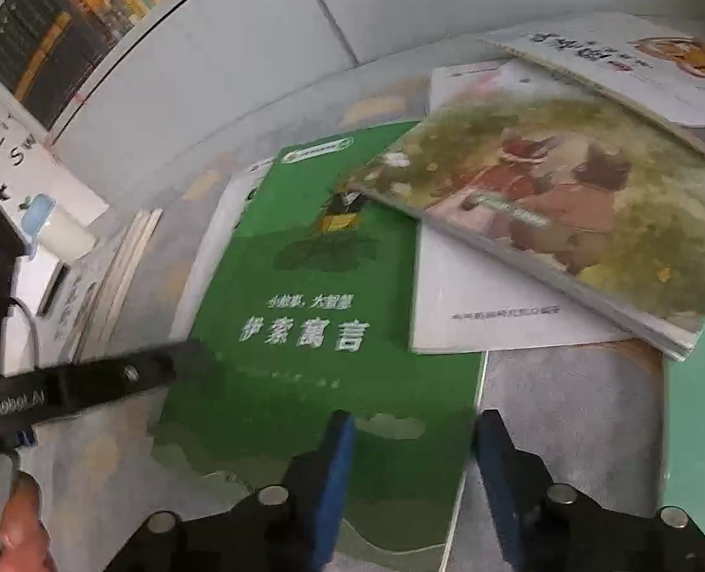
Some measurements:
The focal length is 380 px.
Depth comparison between the patterned cloth near (567,400) and the picture book near (561,195): which is farther? The picture book
Quick one: depth of the spot at (392,305)? (in centimeters) About 15.5 cm
Say how far the patterned cloth near (567,400) is from the picture book near (561,195). (in centimeters) About 8.1 cm
If I'm looking through this camera, how far away is the green book near (337,319)? (in centimeters) About 16.5 cm
I need to know if the spot at (88,259) is closer than 23 cm to the camera. (Y/N) N
Judging from the image, how far is the green book near (337,319) from the spot at (606,159)? (in centimeters) About 13.8 cm
camera-to-spot at (644,117) minus camera-to-spot at (614,385)? (in centimeters) About 3.7 cm
Is the spot at (177,420) nearer to the point the photo was taken from than the spot at (606,159)? (Y/N) N
